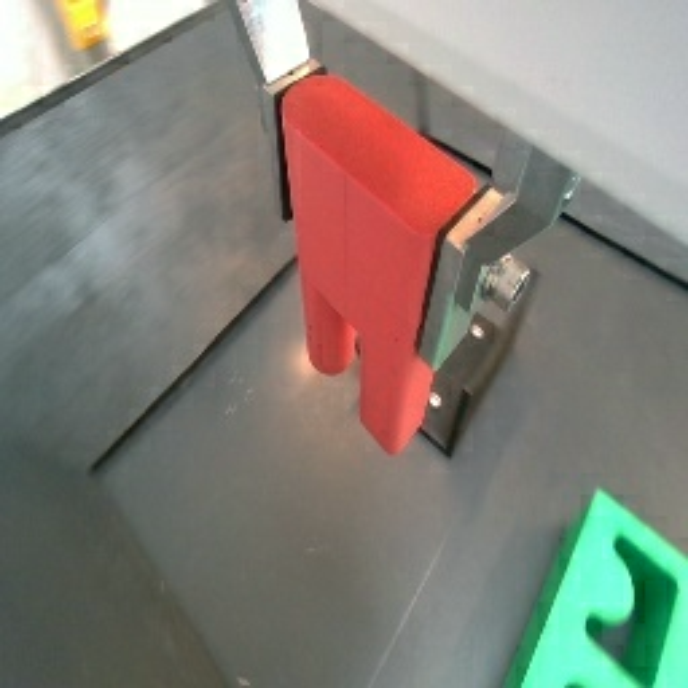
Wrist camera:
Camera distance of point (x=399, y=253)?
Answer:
~0.116 metres
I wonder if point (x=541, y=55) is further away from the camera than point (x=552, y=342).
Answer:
no
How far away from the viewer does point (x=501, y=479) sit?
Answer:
~0.346 metres
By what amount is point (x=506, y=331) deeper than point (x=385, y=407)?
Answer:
~0.178 metres
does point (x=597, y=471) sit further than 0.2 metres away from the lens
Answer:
yes
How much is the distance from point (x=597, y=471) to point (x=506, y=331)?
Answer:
~0.117 metres
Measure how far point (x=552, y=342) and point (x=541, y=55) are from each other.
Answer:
~0.394 metres
